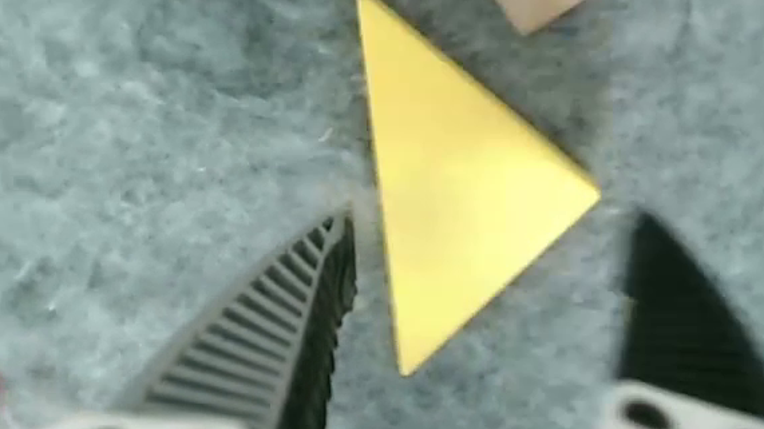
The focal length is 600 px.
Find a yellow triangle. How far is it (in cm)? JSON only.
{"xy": [478, 193], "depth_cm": 13.0}
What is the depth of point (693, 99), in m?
0.135
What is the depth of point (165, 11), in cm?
12.8
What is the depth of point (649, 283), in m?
0.100
